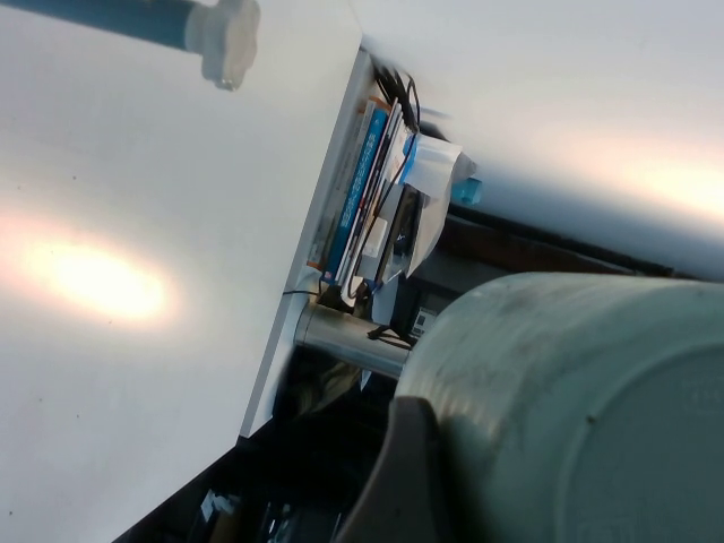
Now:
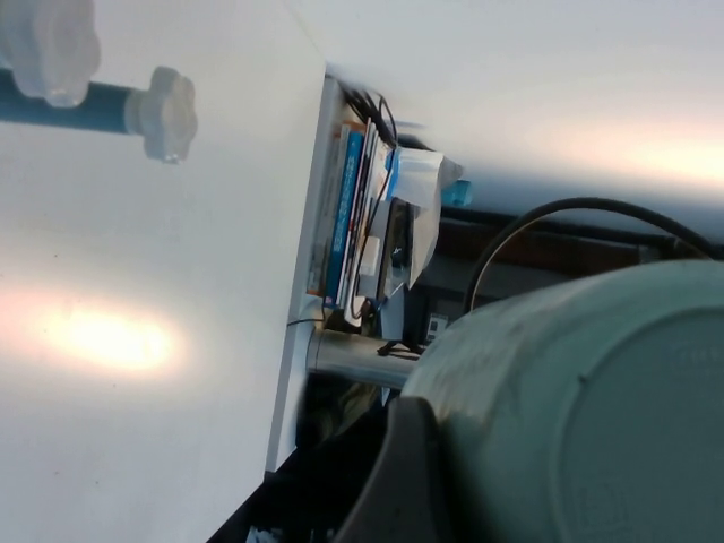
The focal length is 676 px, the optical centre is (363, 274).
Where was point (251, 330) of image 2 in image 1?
[249, 292]
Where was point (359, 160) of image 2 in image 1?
[379, 138]
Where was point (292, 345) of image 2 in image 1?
[284, 315]
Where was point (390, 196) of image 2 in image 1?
[403, 181]
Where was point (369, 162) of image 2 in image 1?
[389, 142]
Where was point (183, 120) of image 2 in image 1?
[244, 46]
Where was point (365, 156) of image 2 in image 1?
[387, 136]
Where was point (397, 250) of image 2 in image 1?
[401, 237]
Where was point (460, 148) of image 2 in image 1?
[477, 145]
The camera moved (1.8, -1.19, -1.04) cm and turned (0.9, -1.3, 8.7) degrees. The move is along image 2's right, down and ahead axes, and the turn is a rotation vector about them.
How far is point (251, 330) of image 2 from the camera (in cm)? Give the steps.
Match in image 1: (249, 292)
Lens distortion: small
Corrected for the turn = (249, 292) rotated by (-0.9, 1.3, -8.7) degrees = (269, 318)
Shift in x = 269 - 251 = 18 px
Pixels from centre = 269 - 363 = -94 px
Depth = (focal length * move right - pixels from centre * move ahead) / shift = (676 * 1.8 - (-94) * (-1.04)) / 18 = (1216.8 - 97.76) / 18 = 1119.04 / 18 = 62.2 cm
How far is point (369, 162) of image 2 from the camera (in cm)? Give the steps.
Match in image 1: (389, 142)
Lens distortion: small
Corrected for the turn = (389, 142) rotated by (-0.9, 1.3, -8.7) degrees = (385, 149)
Shift in x = 385 - 369 = 16 px
Pixels from centre = 385 - 363 = 22 px
Depth = (focal length * move right - pixels from centre * move ahead) / shift = (676 * 1.8 - 22 * (-1.04)) / 16 = (1216.8 - (-22.88)) / 16 = 1239.68 / 16 = 77.5 cm
